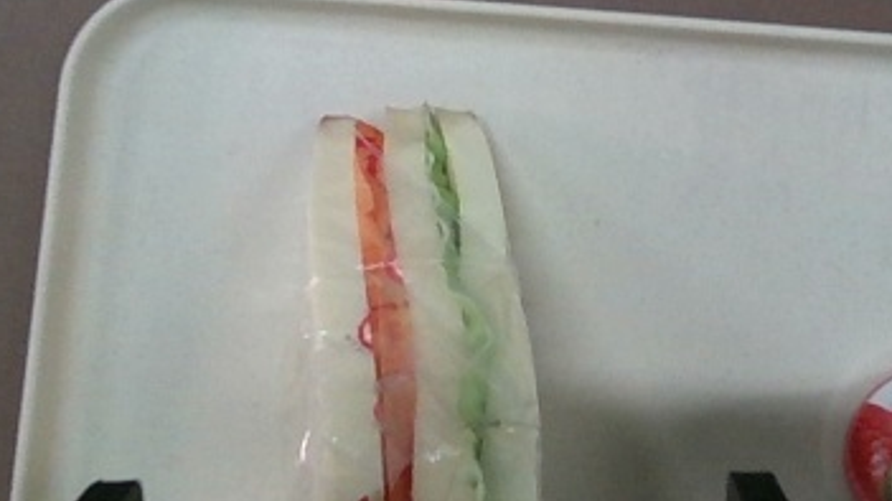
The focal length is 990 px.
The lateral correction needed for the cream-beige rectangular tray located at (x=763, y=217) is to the right.
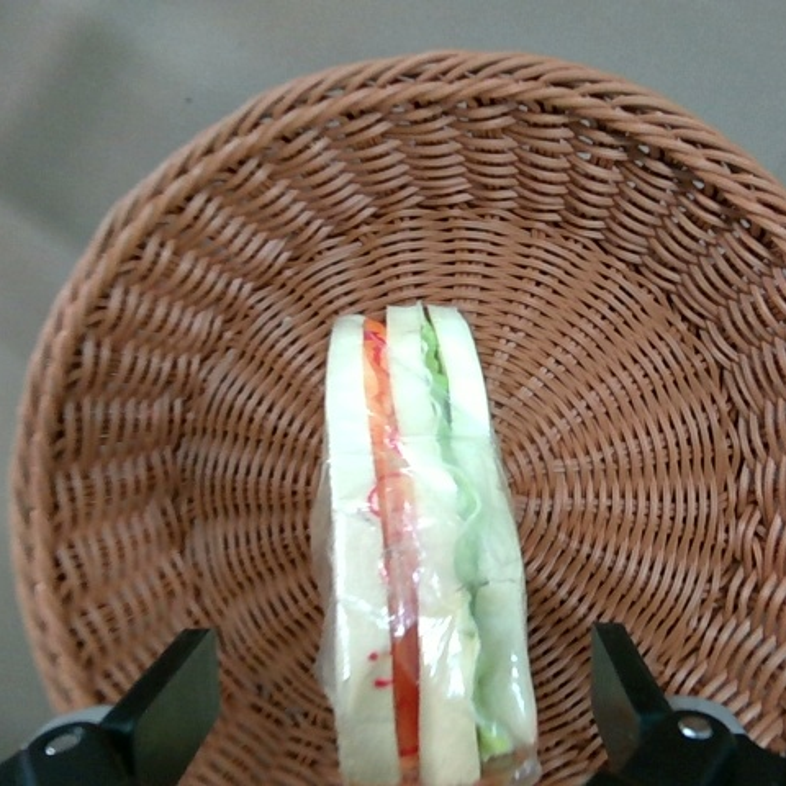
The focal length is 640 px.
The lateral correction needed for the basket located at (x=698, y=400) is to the right.
